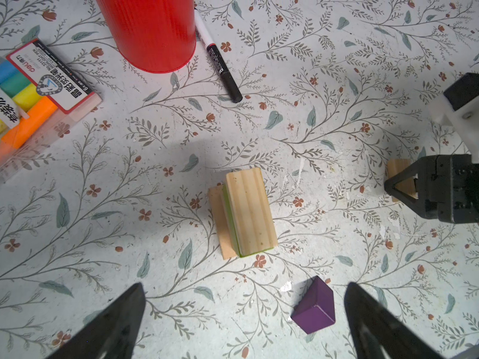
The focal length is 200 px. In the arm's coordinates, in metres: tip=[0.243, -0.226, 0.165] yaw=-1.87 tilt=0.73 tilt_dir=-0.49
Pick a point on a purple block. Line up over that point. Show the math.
Purple block: pixel (314, 306)
Where the gripper would land: (220, 258)
Offset right in the image ~ 0.103 m
Offset up in the image ~ -0.047 m
Image right, in the arm's axes = (cos(yaw), sin(yaw)) = (cos(-1.87), sin(-1.87)) = (-0.295, -0.956)
Image up, in the arm's axes = (-sin(yaw), cos(yaw)) = (0.956, -0.295)
Move = offset right * image right + offset up * image up = 0.103 * (-0.295, -0.956) + (-0.047) * (0.956, -0.295) = (-0.075, -0.085) m
Target = tip + move = (0.243, -0.226) + (-0.075, -0.085) = (0.168, -0.311) m
Length of the move = sqrt((-0.075)**2 + (-0.085)**2) = 0.113 m
Lined up before moving (within 0.02 m)? 0.113 >= 0.02, so no
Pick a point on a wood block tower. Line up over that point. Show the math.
Wood block tower: pixel (247, 211)
Where the gripper would land: (220, 258)
Offset right in the image ~ 0.013 m
Offset up in the image ~ 0.043 m
Image right, in the arm's axes = (cos(yaw), sin(yaw)) = (cos(-1.87), sin(-1.87)) = (-0.295, -0.956)
Image up, in the arm's axes = (-sin(yaw), cos(yaw)) = (0.956, -0.295)
Move = offset right * image right + offset up * image up = 0.013 * (-0.295, -0.956) + 0.043 * (0.956, -0.295) = (0.037, -0.025) m
Target = tip + move = (0.243, -0.226) + (0.037, -0.025) = (0.280, -0.251) m
Length of the move = sqrt(0.037**2 + (-0.025)**2) = 0.045 m
Lined up before moving (within 0.02 m)? 0.045 >= 0.02, so no
